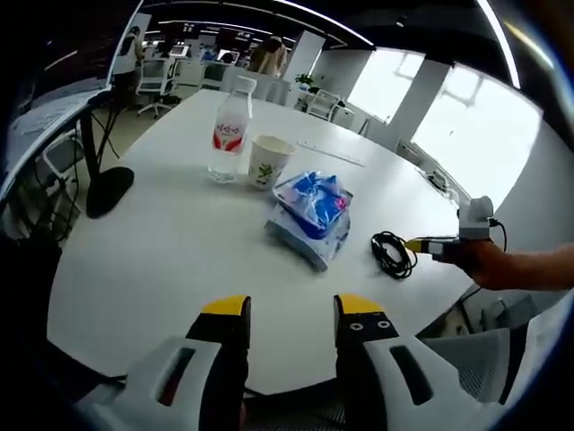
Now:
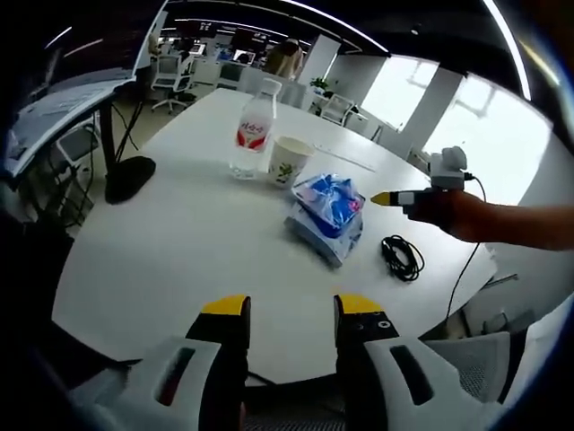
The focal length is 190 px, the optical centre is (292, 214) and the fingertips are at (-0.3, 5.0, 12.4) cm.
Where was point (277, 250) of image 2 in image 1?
[259, 256]
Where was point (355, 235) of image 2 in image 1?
[342, 235]
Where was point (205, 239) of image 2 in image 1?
[185, 248]
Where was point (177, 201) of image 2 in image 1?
[156, 210]
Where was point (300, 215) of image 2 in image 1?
[282, 217]
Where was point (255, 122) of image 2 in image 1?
[230, 123]
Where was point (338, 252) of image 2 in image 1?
[323, 254]
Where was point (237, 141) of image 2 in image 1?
[213, 144]
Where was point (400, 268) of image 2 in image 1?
[391, 265]
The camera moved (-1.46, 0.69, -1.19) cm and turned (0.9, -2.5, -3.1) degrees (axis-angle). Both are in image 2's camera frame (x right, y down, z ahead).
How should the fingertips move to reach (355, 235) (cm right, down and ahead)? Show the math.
Same point in image 1: (342, 235)
Lens distortion: small
Corrected for the turn = (342, 235) rotated by (-0.9, 2.5, 3.1) degrees = (350, 241)
Disparity in y = 241 − 235 = 6 px, too small to triangulate
Depth by eye ≈ 32.1 cm
Right of the camera ≈ 11.1 cm
Down from the camera ≈ 3.7 cm
Offset = (right, down, depth) − fingertips = (11.1, 3.7, 32.1) − (-0.3, 5.0, 12.4) = (11.4, -1.3, 19.7) cm
Between the fingers? no
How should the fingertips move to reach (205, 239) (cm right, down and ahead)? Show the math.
Same point in image 1: (185, 248)
Lens distortion: too large to triangulate
Depth by eye ≈ 21.2 cm
Right of the camera ≈ -10.5 cm
Down from the camera ≈ 3.0 cm
Offset = (right, down, depth) − fingertips = (-10.5, 3.0, 21.2) − (-0.3, 5.0, 12.4) = (-10.2, -2.0, 8.8) cm
Between the fingers? no
